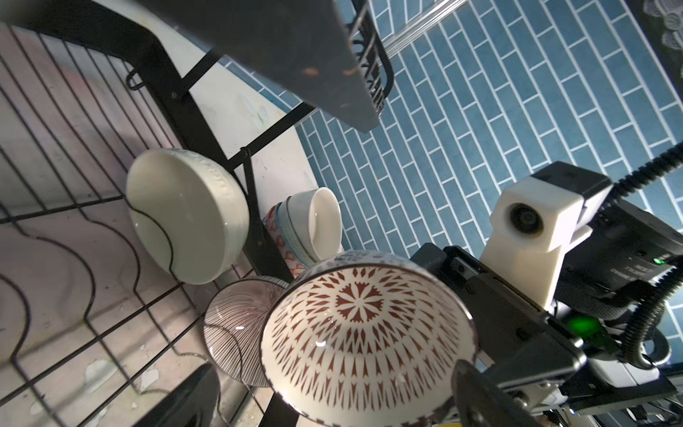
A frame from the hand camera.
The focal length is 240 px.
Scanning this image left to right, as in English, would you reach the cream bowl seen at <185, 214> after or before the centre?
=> before
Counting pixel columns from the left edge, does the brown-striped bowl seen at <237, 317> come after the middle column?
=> no
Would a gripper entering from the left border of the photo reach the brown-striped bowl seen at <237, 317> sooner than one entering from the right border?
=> yes
